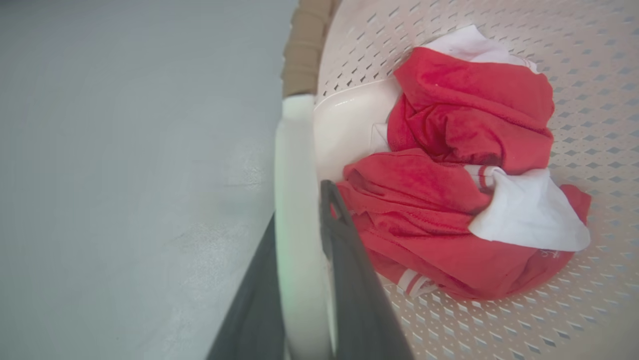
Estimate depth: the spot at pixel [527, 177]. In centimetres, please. 18.3 centimetres
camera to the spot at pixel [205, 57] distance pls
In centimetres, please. 21.9 centimetres
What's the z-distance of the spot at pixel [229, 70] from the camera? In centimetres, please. 22.3 centimetres
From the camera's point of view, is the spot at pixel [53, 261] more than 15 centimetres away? yes
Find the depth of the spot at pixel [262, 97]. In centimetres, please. 23.0 centimetres
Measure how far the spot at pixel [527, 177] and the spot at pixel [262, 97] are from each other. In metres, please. 0.230 metres
